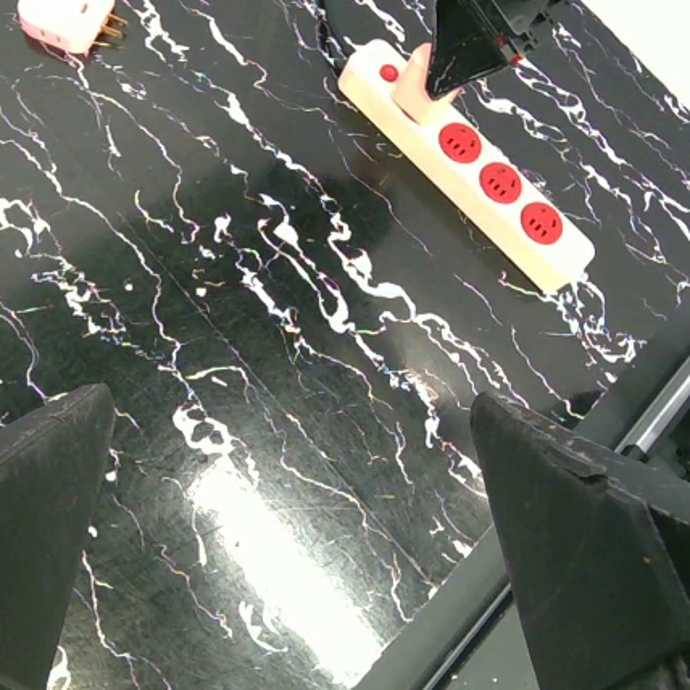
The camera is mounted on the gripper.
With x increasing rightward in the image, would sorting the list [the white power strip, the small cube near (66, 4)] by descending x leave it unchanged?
yes
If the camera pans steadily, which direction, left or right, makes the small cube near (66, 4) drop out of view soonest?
right
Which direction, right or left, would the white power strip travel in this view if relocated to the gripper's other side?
left
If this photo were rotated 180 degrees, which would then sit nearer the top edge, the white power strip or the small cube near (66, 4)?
the white power strip
